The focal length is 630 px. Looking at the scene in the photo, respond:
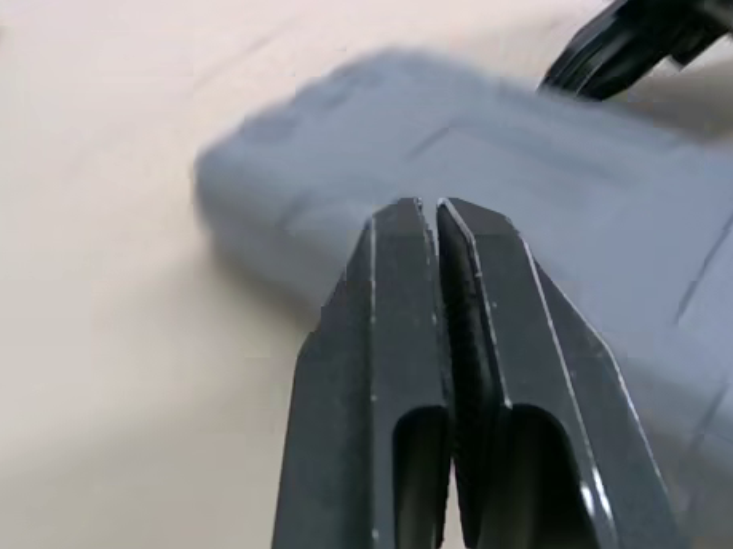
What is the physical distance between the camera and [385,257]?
0.072 meters

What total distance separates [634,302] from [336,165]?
10.1cm

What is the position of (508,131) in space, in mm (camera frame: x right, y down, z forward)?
(49, -49, 213)

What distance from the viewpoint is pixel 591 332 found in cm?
6.6

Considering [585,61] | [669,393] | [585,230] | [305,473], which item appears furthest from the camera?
[585,61]

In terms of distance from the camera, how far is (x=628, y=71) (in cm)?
28.0

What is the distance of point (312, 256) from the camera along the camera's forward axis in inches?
7.32

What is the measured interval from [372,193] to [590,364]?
133mm

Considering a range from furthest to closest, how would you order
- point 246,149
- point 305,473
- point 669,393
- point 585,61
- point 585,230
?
point 585,61 → point 246,149 → point 585,230 → point 669,393 → point 305,473

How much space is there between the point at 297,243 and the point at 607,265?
0.088 m

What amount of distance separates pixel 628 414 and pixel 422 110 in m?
0.182

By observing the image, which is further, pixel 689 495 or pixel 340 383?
pixel 689 495

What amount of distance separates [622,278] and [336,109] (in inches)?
4.79

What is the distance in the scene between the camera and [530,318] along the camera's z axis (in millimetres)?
65

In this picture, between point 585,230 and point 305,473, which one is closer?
point 305,473

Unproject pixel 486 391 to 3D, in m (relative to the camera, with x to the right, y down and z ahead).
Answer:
(0.012, 0.011, 0.061)

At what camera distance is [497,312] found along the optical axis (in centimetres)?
6.5

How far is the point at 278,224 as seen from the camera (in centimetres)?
19.2

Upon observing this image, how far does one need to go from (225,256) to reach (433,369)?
7.35 inches

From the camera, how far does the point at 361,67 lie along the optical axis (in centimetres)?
25.2

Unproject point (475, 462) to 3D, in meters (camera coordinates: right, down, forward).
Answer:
(0.011, 0.019, 0.064)

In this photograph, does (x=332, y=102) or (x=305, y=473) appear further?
(x=332, y=102)

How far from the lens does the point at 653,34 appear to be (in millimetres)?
274
